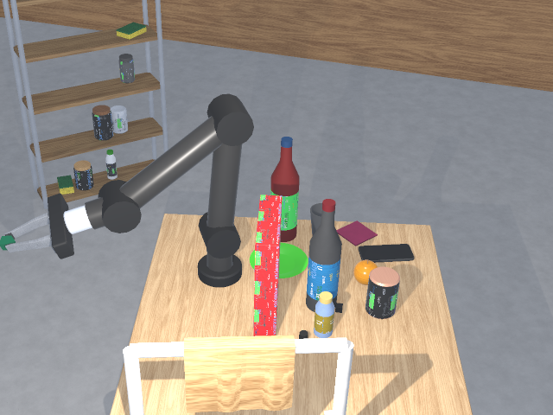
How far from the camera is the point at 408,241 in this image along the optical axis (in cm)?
218.2

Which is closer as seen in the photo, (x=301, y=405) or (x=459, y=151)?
(x=301, y=405)

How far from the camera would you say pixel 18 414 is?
8.301 ft

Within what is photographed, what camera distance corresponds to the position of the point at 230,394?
4.801ft

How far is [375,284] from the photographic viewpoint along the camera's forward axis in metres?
1.858

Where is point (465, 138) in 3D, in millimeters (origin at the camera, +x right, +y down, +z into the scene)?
(998, -363, 4158)

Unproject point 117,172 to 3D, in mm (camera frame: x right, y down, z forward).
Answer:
(-754, -166, 3741)

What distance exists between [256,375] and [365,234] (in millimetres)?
834

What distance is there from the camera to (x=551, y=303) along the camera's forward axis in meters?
3.067

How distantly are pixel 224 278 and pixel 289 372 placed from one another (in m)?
0.564

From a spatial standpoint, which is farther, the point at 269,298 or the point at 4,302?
the point at 4,302

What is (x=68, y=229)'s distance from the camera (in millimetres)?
1783

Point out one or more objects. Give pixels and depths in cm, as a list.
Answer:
- tile [356, 233]: 220.2 cm
- phone [386, 252]: 212.2 cm

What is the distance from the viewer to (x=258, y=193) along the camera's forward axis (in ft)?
12.006

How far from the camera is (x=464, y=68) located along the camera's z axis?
4741 mm

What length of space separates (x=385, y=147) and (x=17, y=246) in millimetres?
2581

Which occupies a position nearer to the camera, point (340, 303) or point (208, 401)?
point (208, 401)

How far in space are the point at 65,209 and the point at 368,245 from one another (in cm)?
81.3
